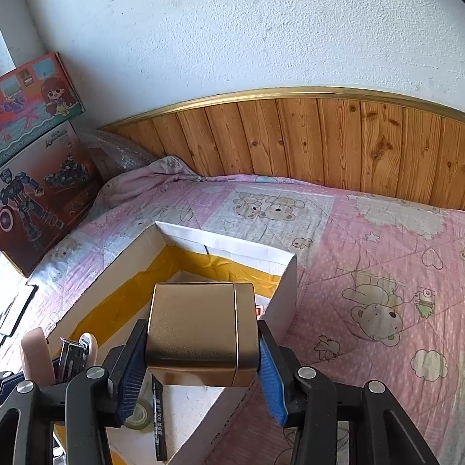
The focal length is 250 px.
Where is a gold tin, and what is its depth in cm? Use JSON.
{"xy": [197, 327], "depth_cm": 10.9}
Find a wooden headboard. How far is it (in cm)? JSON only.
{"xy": [361, 143], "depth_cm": 38.8}
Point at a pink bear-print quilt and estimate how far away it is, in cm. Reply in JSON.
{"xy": [401, 311], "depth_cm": 26.3}
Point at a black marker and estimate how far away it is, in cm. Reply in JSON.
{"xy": [159, 423], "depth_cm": 26.1}
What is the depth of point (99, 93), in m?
0.623
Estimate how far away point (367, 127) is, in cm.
35.5
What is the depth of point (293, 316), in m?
0.309
